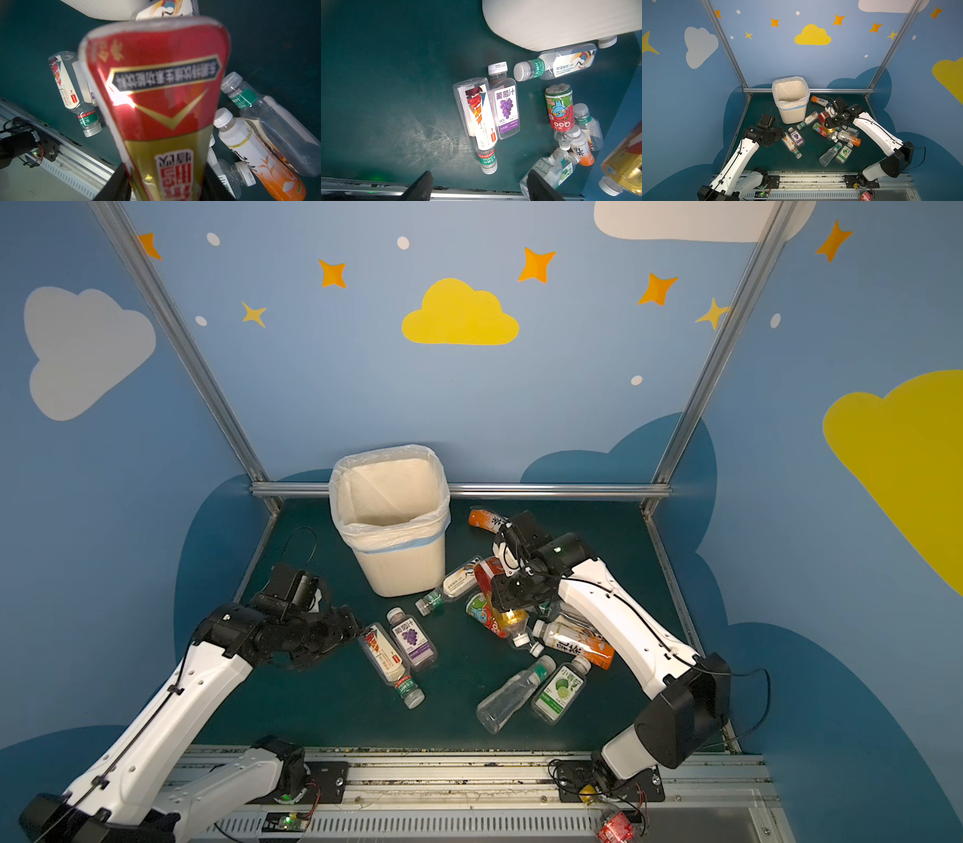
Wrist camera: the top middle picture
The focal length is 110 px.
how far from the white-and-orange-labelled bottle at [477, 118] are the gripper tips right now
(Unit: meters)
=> 0.105
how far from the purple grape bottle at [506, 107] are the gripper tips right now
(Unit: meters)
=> 0.169
